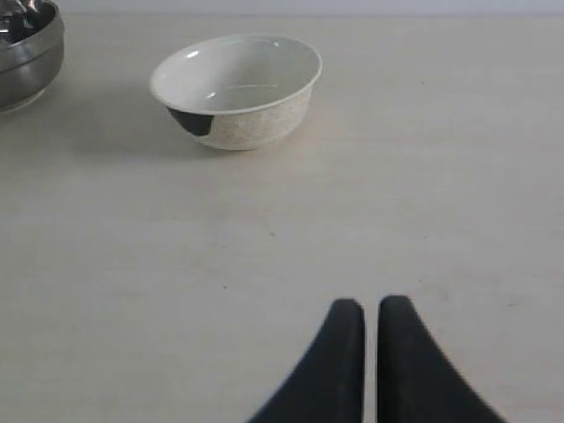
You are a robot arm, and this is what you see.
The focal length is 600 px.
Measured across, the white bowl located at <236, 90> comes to 113 millimetres.
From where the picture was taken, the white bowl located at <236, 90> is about 503 millimetres away.
